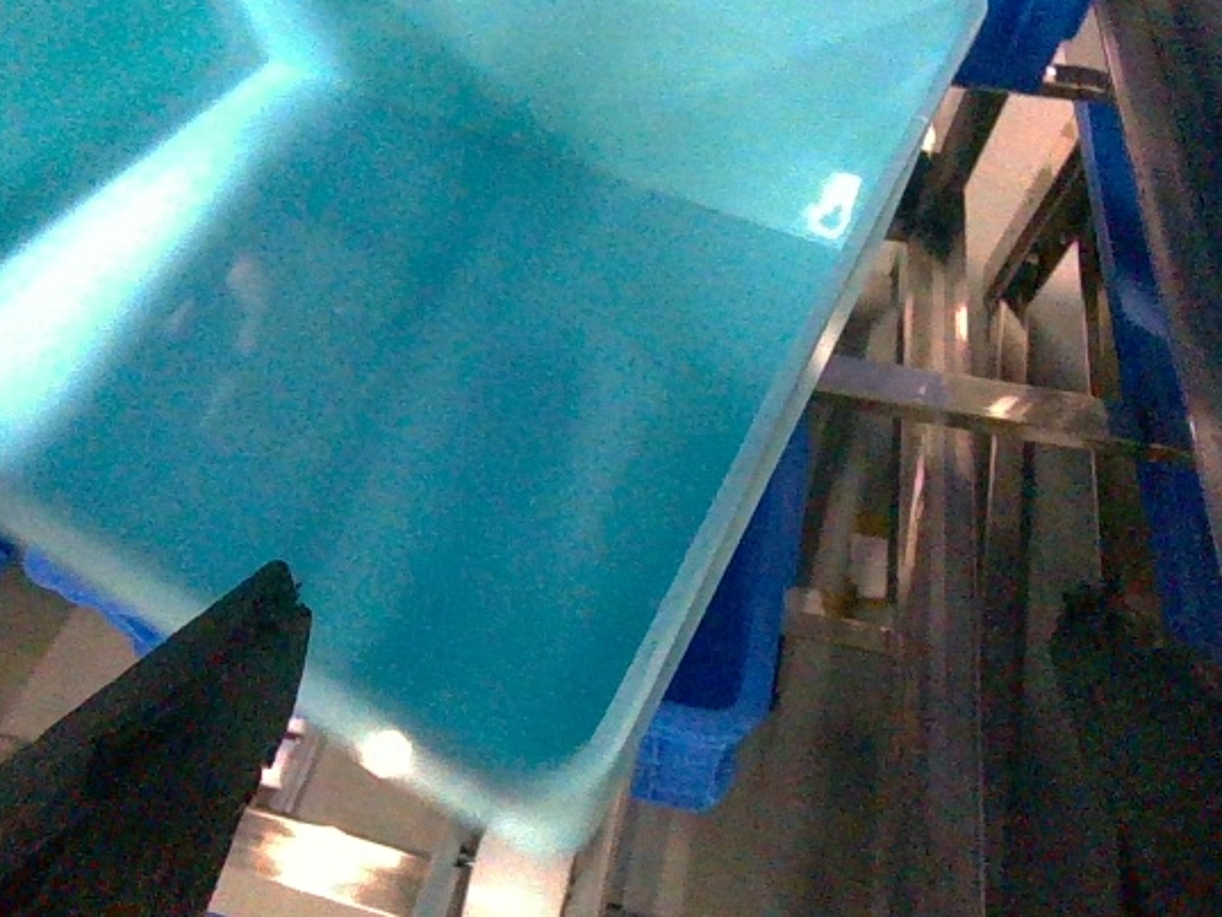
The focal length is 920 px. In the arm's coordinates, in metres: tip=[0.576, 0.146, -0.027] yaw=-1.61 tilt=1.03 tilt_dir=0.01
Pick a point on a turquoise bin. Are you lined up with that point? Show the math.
Turquoise bin: pixel (383, 221)
Where the gripper would land if lowered vertically: (678, 686)
Gap right in the picture ≈ -0.115 m
Gap up in the picture ≈ 0.211 m
Picture right, in the arm's axes = (cos(yaw), sin(yaw)) = (cos(-1.61), sin(-1.61)) = (-0.039, -0.999)
Picture up, in the arm's axes = (-sin(yaw), cos(yaw)) = (0.999, -0.039)
Move = gap right * picture right + gap up * picture up = -0.115 * (-0.039, -0.999) + 0.211 * (0.999, -0.039) = (0.215, 0.107) m
Goal = tip + move = (0.576, 0.146) + (0.215, 0.107) = (0.791, 0.253) m
Distance to move = sqrt(0.215^2 + 0.107^2) = 0.240 m
Lined up (within 0.02 m)? 0.240 >= 0.02, so no
